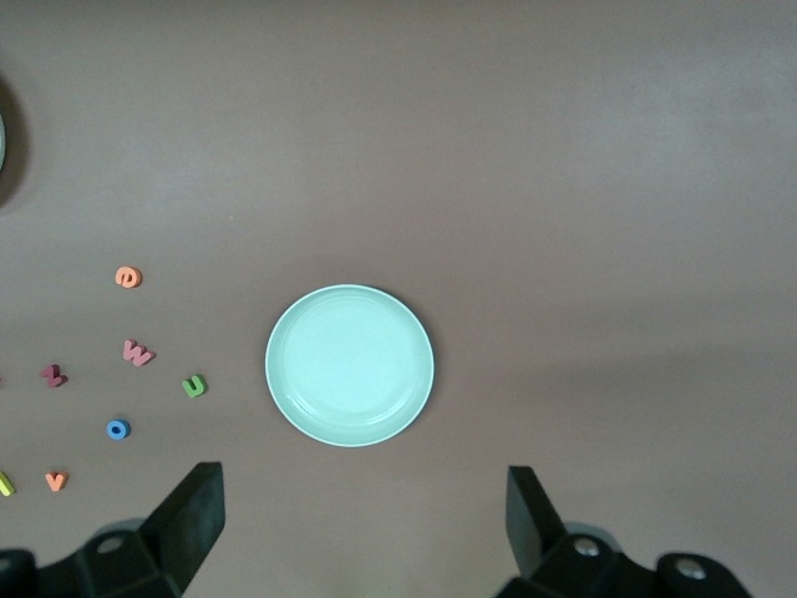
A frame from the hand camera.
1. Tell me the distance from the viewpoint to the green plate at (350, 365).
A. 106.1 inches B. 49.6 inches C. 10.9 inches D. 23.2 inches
D. 23.2 inches
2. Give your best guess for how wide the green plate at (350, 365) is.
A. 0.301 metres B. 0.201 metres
B. 0.201 metres
